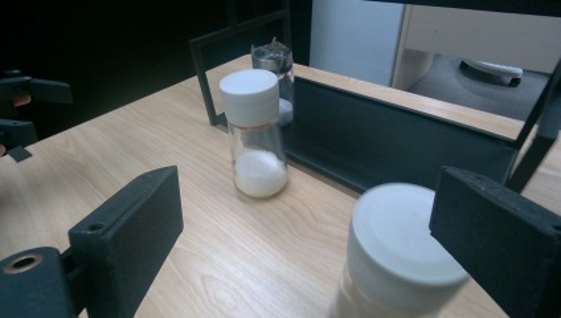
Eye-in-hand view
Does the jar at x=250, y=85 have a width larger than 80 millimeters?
No

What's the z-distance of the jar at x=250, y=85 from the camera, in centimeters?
30.7 centimeters

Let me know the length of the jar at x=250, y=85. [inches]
5.9 inches

